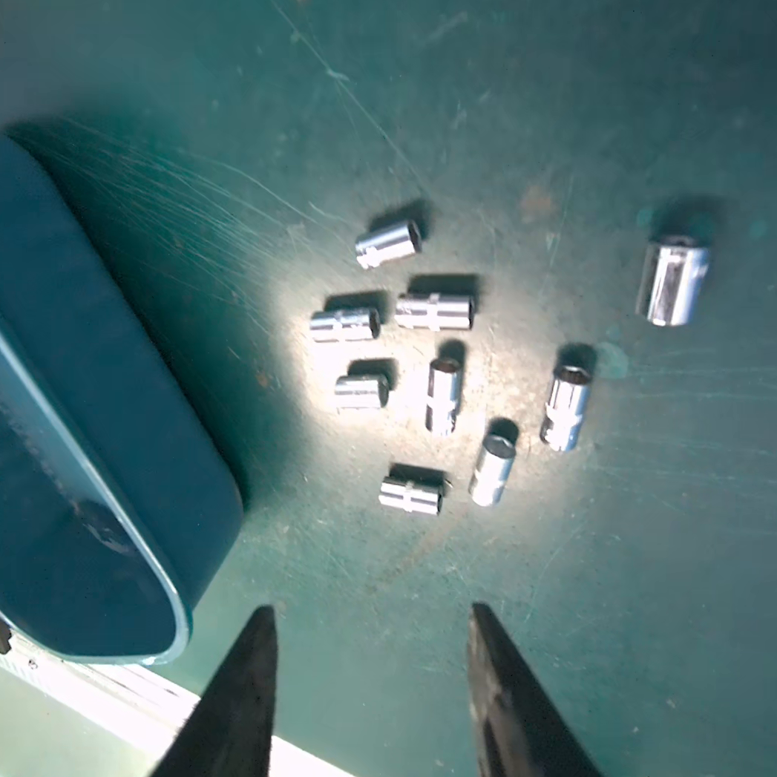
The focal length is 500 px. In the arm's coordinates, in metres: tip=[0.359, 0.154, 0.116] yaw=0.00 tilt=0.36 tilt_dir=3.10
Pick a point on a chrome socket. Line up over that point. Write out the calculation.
Chrome socket: at (436, 312)
Where the gripper would land: (461, 396)
Offset right in the picture ~ -0.011 m
Offset up in the picture ~ 0.031 m
Picture right, in the arm's axes = (cos(yaw), sin(yaw)) = (cos(0.00), sin(0.00)) = (1.000, 0.000)
Picture up, in the arm's axes = (-sin(yaw), cos(yaw)) = (0.000, 1.000)
Move = offset right * picture right + offset up * picture up = -0.011 * (1.000, 0.000) + 0.031 * (0.000, 1.000) = (-0.011, 0.031) m
Goal = tip + move = (0.359, 0.154) + (-0.011, 0.031) = (0.348, 0.185) m
Length of the move = sqrt((-0.011)**2 + 0.031**2) = 0.033 m
Already lined up (within 0.02 m)? 0.033 >= 0.02, so no
